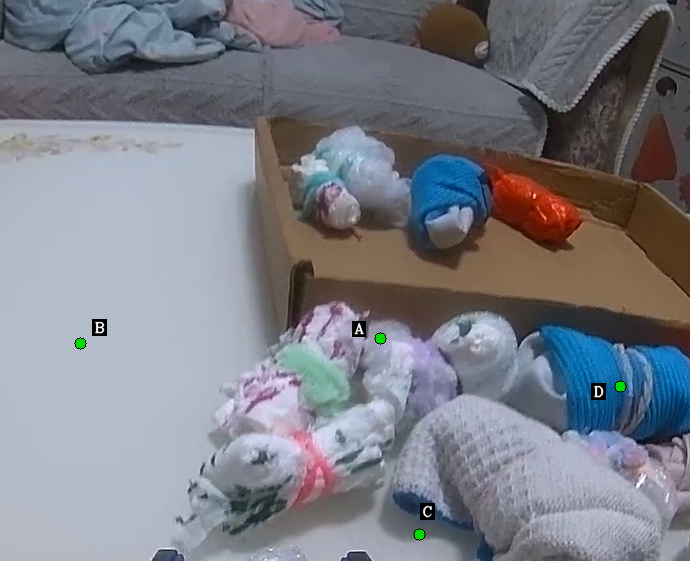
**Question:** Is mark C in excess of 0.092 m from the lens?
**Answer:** yep

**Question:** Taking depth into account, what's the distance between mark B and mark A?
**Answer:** approx. 0.132 m

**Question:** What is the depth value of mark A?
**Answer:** approx. 0.252 m

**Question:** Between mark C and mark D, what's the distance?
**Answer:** approx. 0.108 m

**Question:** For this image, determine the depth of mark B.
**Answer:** approx. 0.273 m

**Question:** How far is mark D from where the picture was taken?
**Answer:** approx. 0.254 m

